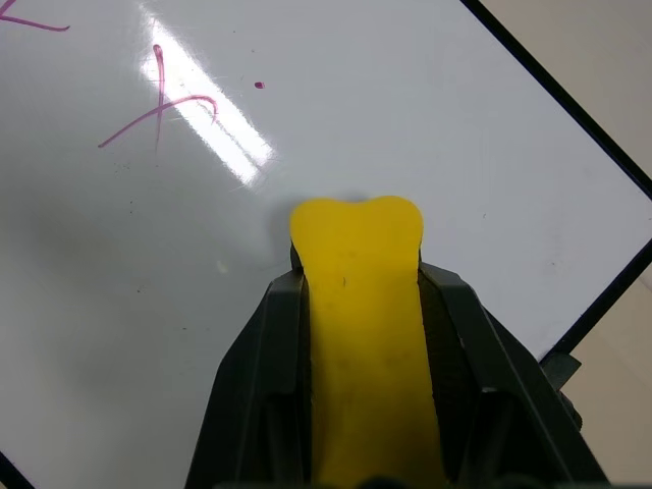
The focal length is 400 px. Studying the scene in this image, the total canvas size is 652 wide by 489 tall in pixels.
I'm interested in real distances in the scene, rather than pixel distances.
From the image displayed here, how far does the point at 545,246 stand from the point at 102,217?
127mm

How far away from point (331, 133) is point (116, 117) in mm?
60

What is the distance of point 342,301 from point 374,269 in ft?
0.035

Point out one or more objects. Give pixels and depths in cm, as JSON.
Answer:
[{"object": "eraser", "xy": [366, 336], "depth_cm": 8.5}]

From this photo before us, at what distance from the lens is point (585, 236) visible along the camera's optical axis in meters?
0.122

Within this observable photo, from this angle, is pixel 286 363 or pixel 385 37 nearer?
pixel 286 363

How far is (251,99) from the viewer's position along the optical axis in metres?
0.116

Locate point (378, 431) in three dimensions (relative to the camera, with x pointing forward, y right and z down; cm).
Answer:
(7.5, 1.1, 3.5)

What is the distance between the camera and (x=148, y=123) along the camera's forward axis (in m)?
0.111

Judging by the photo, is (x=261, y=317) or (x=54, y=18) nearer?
(x=261, y=317)

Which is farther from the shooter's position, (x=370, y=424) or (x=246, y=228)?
(x=246, y=228)

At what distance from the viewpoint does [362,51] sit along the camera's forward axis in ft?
0.399

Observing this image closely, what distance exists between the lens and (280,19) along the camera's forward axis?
0.389 ft

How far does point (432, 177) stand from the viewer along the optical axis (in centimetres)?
12.2

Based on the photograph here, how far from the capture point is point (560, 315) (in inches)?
4.68

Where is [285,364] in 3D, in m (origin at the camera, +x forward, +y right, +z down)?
(0.065, -0.006, 0.019)

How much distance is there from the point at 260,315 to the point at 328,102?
0.236 ft

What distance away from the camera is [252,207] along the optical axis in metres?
0.114
